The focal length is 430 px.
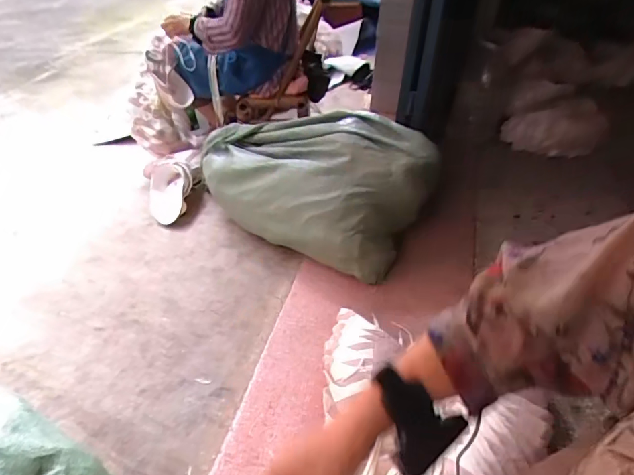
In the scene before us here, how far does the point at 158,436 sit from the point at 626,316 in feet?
3.044

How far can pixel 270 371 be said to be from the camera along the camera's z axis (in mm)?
1036

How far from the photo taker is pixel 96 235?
1479 mm

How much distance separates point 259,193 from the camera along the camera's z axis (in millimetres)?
1259

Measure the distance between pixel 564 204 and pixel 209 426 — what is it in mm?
1388

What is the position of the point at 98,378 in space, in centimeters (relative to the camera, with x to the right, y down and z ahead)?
(-55.3, 35.6, 108.6)

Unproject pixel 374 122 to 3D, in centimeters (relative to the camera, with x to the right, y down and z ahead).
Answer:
(17.3, -34.8, 130.1)

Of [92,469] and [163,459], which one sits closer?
[92,469]

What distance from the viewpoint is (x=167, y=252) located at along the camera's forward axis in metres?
1.418

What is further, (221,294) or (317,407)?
(221,294)

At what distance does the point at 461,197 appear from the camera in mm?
1476

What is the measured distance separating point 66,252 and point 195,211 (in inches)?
17.15

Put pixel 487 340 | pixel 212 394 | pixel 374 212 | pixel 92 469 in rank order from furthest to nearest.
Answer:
1. pixel 374 212
2. pixel 212 394
3. pixel 92 469
4. pixel 487 340

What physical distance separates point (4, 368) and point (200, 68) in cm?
118.0

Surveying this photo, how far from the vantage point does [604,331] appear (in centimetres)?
28.7

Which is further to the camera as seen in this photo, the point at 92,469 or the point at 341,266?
the point at 341,266

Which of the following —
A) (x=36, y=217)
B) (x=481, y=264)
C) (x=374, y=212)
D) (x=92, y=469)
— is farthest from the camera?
(x=36, y=217)

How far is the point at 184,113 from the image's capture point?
1.815 metres

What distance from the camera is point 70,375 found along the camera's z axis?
107.2 centimetres

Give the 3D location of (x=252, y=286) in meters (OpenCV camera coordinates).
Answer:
(-0.192, 0.147, 1.291)

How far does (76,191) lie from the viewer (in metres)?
1.712

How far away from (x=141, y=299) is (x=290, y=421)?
60.5cm

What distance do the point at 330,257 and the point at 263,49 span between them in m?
0.875
